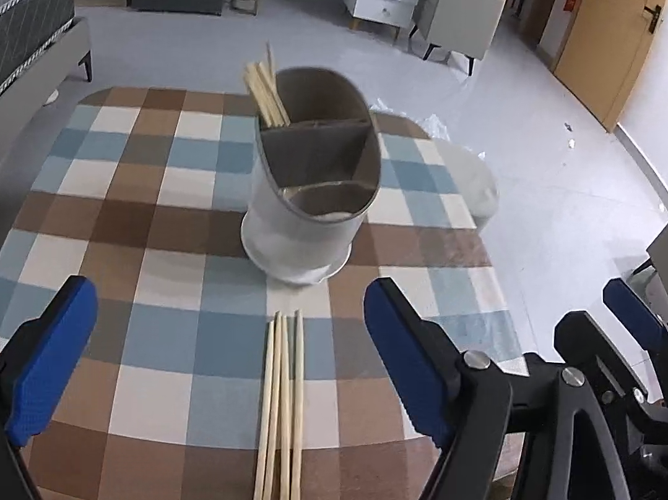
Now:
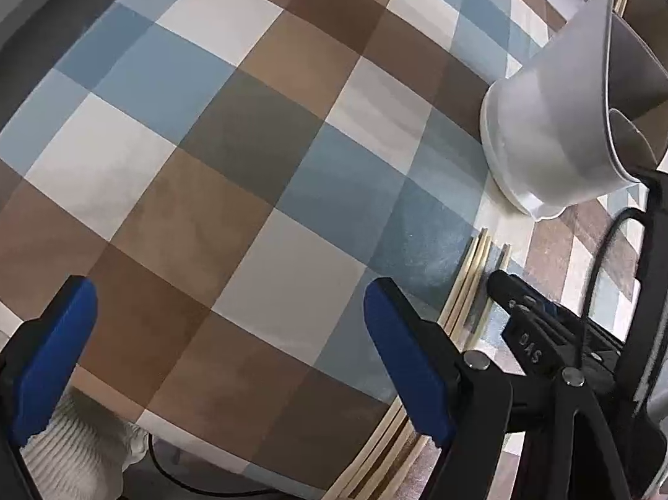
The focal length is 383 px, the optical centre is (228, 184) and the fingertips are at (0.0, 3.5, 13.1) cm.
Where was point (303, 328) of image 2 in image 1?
[169, 425]
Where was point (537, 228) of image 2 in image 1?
[332, 283]
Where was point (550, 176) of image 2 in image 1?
[297, 254]
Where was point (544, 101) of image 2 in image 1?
[259, 214]
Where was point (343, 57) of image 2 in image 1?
[134, 256]
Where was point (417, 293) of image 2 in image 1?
[238, 375]
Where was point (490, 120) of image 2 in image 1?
[246, 241]
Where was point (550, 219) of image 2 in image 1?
[336, 272]
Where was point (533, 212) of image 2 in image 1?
[317, 278]
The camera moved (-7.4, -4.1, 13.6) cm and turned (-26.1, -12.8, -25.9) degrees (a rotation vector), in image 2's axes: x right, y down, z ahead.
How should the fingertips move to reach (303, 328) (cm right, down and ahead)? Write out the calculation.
Same point in image 1: (169, 425)
Lens distortion: too large to triangulate
Depth ≈ 19.1 cm
Right of the camera ≈ 4.0 cm
Down from the camera ≈ 7.6 cm
Offset = (right, down, depth) - fingertips = (4.0, 7.6, 19.1) - (0.0, 3.5, 13.1) = (4.0, 4.1, 6.0) cm
Between the fingers? no
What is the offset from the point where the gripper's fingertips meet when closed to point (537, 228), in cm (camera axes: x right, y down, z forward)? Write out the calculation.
Same point in image 1: (332, 283)
Lens distortion: too large to triangulate
Depth ≈ 22.8 cm
Right of the camera ≈ 24.5 cm
Down from the camera ≈ 3.4 cm
Offset = (right, down, depth) - fingertips = (24.5, 3.4, 22.8) - (0.0, 3.5, 13.1) = (24.5, -0.1, 9.7) cm
Between the fingers? no
